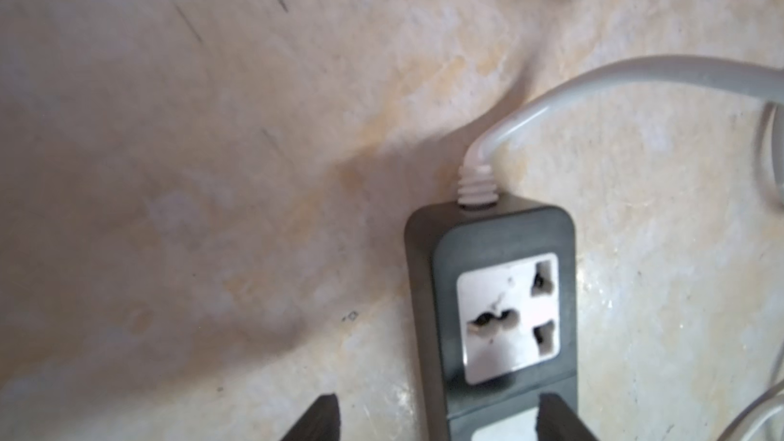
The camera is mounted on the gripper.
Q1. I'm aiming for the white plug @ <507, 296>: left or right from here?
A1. right

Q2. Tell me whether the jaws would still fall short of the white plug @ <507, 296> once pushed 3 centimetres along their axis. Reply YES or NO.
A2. NO

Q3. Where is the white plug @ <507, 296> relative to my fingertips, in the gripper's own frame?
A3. right: 2.1 centimetres, up: 2.7 centimetres, forward: 1.5 centimetres

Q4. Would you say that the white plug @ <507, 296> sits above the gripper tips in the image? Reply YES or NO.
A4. YES

